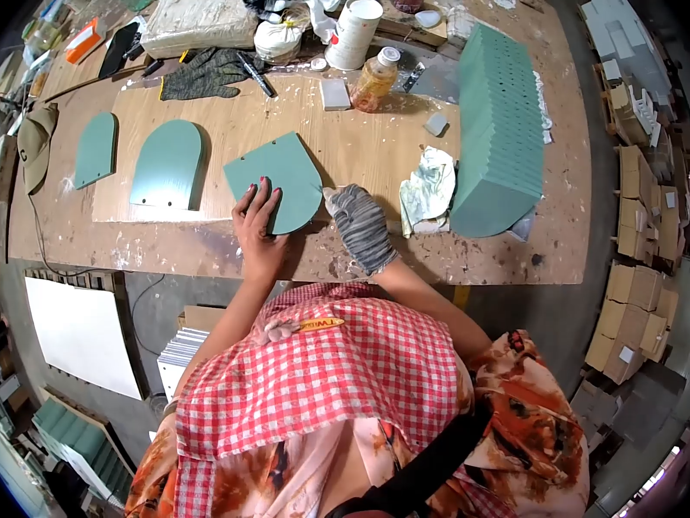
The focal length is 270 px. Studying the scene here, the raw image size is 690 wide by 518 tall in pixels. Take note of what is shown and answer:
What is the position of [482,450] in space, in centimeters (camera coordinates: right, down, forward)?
(9.9, 13.7, 13.4)

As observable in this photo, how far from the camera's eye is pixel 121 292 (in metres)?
1.16

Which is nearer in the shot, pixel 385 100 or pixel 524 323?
pixel 385 100

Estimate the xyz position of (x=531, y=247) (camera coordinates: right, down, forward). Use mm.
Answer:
(509, -32, 594)

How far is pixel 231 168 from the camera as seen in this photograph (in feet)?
1.38

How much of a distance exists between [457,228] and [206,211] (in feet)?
1.60

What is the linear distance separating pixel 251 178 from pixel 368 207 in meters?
0.21

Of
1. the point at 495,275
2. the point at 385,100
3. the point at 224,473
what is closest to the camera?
the point at 224,473

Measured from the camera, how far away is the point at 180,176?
0.40 m

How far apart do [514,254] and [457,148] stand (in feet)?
1.01

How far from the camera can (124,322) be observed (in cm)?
118.3

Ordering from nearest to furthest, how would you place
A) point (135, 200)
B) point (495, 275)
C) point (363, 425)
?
point (363, 425), point (135, 200), point (495, 275)

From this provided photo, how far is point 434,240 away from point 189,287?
124.0 cm

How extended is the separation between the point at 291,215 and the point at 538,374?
414 millimetres

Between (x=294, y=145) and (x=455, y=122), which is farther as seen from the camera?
(x=455, y=122)

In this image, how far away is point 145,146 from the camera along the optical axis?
0.37 meters

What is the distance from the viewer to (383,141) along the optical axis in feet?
1.57

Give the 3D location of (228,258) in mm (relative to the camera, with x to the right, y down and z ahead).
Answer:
(-212, -1, 450)

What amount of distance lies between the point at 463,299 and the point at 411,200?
4.398ft

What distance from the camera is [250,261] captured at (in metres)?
0.40

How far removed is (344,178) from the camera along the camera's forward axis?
0.47 metres

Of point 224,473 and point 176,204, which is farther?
point 176,204

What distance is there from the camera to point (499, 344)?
30.8 centimetres
